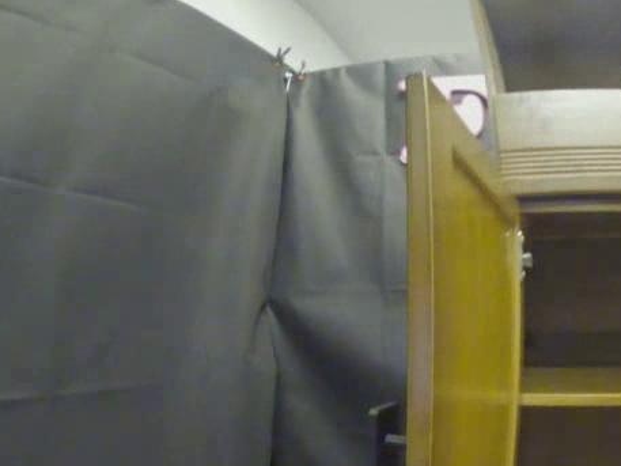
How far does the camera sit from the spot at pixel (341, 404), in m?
0.735 m.
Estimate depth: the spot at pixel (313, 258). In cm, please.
80.5 cm.
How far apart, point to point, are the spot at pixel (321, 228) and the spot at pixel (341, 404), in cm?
37.1 cm.
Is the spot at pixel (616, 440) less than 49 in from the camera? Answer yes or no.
Yes.
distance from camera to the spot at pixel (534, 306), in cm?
64.6 cm.
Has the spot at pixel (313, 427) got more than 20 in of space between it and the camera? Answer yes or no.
Yes.
